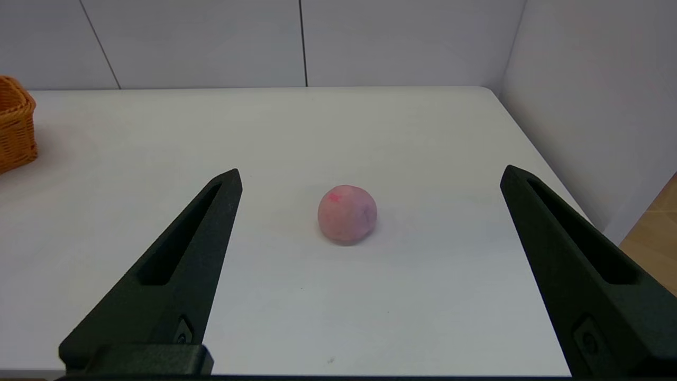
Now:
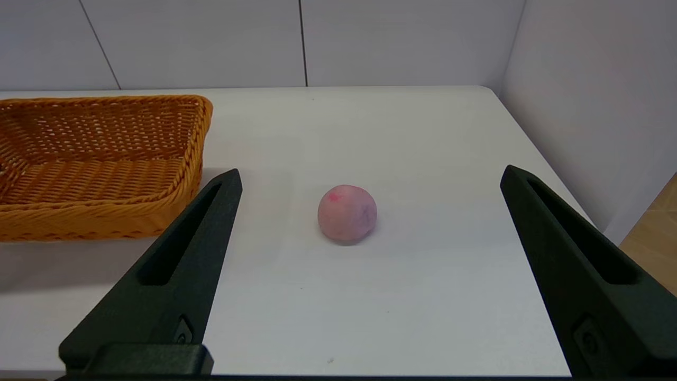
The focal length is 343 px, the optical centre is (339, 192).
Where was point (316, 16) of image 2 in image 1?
[315, 16]
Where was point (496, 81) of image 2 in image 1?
[496, 82]
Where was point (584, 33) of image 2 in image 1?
[583, 34]
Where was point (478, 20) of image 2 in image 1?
[478, 21]
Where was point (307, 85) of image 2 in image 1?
[306, 86]
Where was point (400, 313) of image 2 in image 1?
[400, 313]
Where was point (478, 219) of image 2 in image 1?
[478, 220]
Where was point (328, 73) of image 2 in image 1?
[327, 73]
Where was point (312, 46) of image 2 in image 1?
[312, 47]
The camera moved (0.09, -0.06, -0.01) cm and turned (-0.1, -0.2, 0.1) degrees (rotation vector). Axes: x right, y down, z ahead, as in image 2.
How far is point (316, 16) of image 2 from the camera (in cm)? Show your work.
In image 1: (315, 16)
Lens distortion: small
With the camera's turn undone = (315, 16) rotated by (0.1, 0.2, -0.1) degrees = (316, 15)
Shift in y = 15 - 16 = -1 px, too small to triangulate
Depth by eye ≈ 59.3 cm
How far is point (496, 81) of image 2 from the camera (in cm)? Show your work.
In image 1: (496, 82)
Lens distortion: small
With the camera's turn undone = (496, 82) rotated by (0.1, 0.2, -0.1) degrees = (497, 81)
Shift in x = 497 - 496 = 1 px, too small to triangulate
Depth by eye ≈ 66.3 cm
